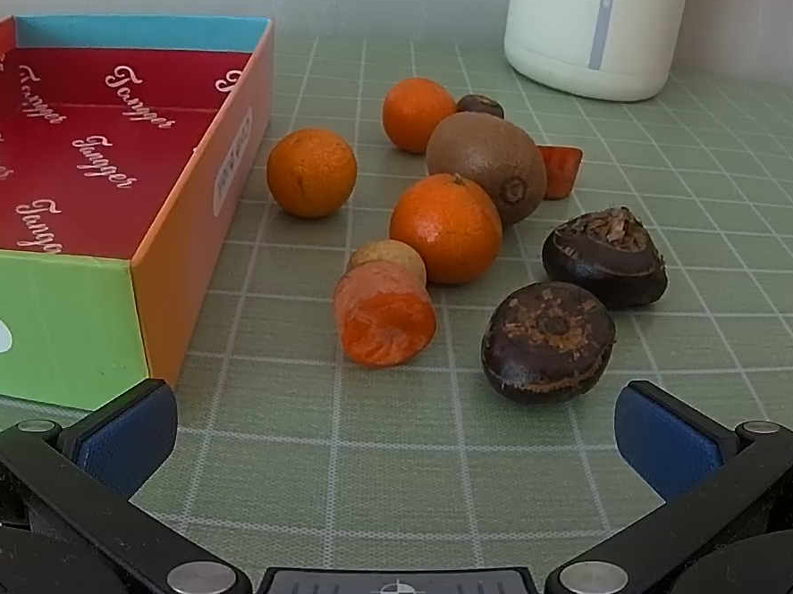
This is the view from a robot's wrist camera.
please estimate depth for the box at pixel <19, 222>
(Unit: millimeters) Around 255 mm.
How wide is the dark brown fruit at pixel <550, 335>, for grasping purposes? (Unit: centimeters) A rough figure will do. 4 cm wide.
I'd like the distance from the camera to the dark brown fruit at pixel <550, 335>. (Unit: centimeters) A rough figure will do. Maybe 20 cm.
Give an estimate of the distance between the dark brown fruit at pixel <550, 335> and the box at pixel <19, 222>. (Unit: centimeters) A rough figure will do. About 22 cm, straight-line.
